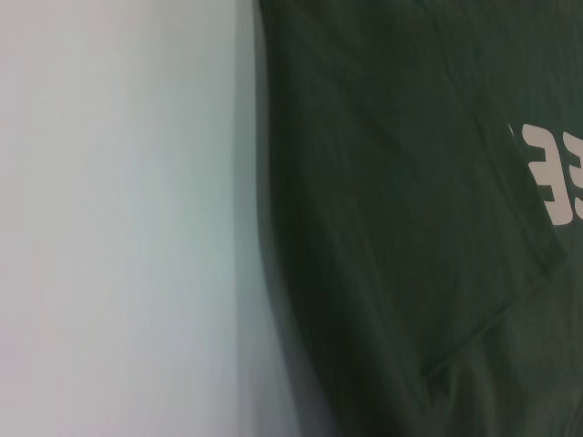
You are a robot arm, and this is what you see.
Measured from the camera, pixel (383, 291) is twenty centimetres away.
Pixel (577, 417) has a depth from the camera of twenty-six centimetres.
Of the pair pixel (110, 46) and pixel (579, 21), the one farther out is pixel (579, 21).
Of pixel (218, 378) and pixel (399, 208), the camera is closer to pixel (218, 378).
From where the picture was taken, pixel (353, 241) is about twenty centimetres away.
